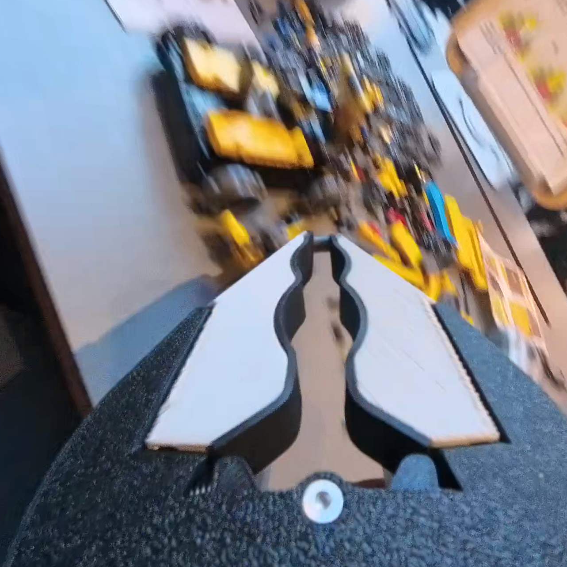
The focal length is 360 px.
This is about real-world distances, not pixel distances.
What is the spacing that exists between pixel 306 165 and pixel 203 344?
186 millimetres

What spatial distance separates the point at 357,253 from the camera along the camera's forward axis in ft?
0.388

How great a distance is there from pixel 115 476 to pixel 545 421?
7.7cm

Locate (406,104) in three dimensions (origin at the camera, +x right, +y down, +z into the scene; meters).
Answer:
(0.166, -0.240, 0.453)

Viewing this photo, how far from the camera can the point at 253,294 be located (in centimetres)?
10.2

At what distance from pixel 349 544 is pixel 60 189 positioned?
198mm

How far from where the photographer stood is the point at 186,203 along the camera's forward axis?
224 mm

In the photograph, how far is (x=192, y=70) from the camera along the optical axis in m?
0.213

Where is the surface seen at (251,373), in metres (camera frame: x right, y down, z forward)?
(-0.006, 0.019, 0.078)

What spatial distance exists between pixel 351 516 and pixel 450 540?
13 mm

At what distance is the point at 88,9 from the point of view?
0.233 m

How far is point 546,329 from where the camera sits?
1.655 feet

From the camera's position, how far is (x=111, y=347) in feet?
0.575

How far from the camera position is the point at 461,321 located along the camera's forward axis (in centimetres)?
8.7

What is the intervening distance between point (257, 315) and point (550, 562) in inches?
2.80

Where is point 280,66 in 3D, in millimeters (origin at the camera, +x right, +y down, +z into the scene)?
(-1, -170, 277)

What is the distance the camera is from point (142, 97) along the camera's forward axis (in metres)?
0.233
